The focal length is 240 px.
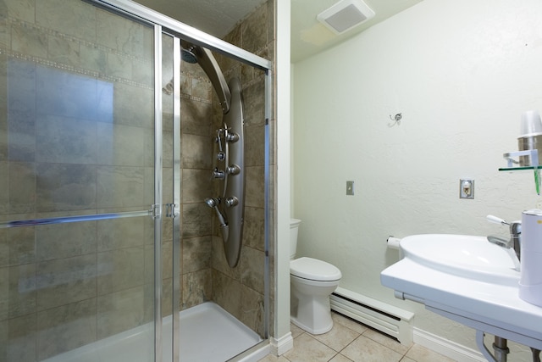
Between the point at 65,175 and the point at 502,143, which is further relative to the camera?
the point at 502,143

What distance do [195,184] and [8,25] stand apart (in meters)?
1.41

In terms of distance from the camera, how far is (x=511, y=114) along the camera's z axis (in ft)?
4.43

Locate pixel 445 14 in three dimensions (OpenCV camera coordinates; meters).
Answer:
(1.15, -1.10, 1.56)

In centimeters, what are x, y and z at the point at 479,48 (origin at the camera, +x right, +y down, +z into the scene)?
(128, -81, 144)

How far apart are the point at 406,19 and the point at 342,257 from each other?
1.93m

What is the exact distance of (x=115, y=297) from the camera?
44.3 inches

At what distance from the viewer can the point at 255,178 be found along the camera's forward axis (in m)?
1.71

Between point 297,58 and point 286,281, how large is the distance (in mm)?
2101

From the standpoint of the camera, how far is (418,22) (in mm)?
1674

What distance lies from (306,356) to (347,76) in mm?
2163

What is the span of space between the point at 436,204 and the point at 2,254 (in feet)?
7.53

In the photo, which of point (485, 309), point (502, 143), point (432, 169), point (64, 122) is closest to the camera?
point (485, 309)

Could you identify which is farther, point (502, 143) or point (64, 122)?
point (502, 143)

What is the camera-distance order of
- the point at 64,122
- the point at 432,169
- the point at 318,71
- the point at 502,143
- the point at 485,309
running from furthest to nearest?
the point at 318,71
the point at 432,169
the point at 502,143
the point at 64,122
the point at 485,309

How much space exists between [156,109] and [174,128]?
4.8 inches

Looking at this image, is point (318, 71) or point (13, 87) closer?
point (13, 87)

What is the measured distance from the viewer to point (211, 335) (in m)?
1.75

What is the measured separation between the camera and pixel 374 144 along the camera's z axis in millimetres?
1913

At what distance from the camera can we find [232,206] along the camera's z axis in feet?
5.98

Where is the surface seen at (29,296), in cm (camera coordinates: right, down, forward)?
(-100, 47, 97)

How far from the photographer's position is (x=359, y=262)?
6.56 feet

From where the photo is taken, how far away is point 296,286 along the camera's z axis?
184cm
